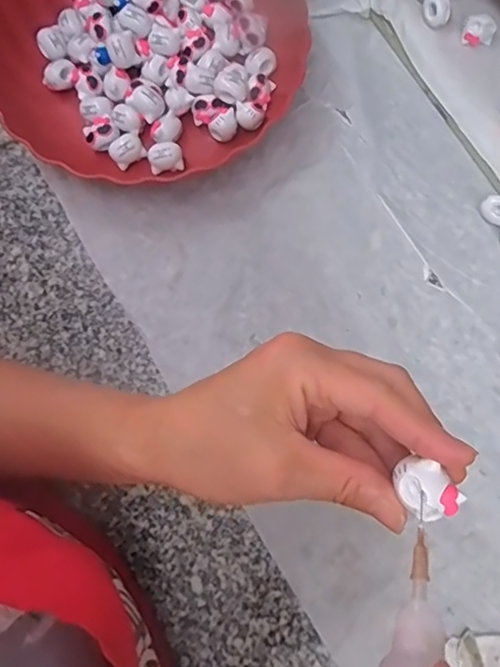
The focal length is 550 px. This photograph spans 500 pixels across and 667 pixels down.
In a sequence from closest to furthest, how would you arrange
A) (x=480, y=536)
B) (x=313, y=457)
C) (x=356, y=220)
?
1. (x=313, y=457)
2. (x=480, y=536)
3. (x=356, y=220)

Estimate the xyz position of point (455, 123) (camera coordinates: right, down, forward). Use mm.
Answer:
(168, -172, 422)

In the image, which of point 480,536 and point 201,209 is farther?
point 201,209

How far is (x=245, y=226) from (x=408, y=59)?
0.199 m

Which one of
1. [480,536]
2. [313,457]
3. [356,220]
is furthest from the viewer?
[356,220]

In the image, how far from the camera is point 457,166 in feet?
1.398

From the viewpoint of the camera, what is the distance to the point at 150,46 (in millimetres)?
432

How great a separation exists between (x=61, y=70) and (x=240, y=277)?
0.224 meters

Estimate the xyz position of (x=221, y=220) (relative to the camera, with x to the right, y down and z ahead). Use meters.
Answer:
(-0.021, -0.090, 0.426)

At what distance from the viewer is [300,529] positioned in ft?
1.254

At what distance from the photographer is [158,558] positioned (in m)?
0.388

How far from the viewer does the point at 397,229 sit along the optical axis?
1.359ft

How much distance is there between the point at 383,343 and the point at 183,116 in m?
0.237

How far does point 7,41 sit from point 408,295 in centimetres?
37.1

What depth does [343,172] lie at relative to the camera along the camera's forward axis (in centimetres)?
42.3

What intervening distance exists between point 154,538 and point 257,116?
315 mm

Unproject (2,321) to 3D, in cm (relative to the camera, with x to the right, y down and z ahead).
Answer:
(-18.2, -1.1, 42.5)

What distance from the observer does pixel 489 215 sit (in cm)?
40.1

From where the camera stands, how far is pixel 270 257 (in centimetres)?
41.7

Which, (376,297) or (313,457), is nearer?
(313,457)

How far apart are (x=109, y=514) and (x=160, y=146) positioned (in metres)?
0.269

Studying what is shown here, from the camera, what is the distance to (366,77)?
1.455 ft

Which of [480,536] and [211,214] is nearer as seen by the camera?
[480,536]
